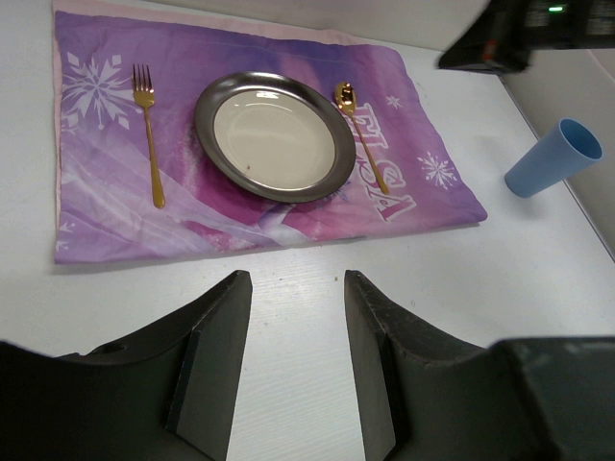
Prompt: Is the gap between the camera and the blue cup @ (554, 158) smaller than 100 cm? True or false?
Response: True

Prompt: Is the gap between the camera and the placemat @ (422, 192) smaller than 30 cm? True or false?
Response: False

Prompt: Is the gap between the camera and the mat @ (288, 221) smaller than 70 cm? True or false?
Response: True

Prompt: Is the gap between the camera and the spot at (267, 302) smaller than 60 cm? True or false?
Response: True

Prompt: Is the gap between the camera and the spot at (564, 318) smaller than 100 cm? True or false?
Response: True

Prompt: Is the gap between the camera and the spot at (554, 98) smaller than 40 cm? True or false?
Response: False

